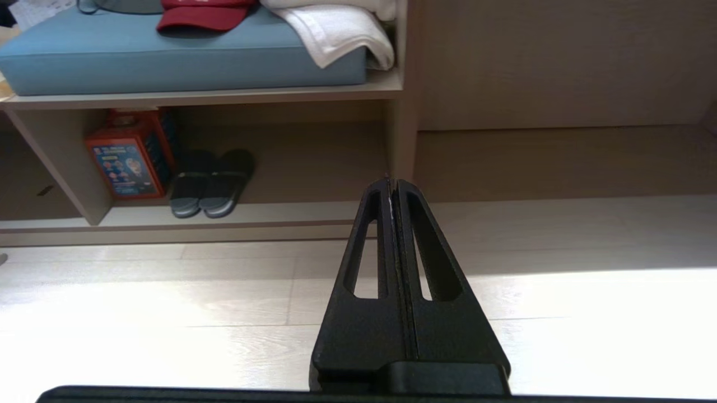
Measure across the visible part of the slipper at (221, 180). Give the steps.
Actual span ≈ 10.2 cm
Opposite edges: (211, 175), (242, 191)
Span in pixels = √((242 - 211)² + (191 - 175)²) = 35 px
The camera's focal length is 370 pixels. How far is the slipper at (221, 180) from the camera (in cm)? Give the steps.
Depth = focal length · actual span / span in pixels = 370 · 10.2 / 35 = 107.8 cm
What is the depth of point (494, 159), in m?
1.196
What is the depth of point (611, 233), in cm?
97.5
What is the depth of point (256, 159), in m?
1.141
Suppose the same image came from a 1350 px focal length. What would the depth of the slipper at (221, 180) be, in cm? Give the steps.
Depth = focal length · actual span / span in pixels = 1350 · 10.2 / 35 = 393.4 cm
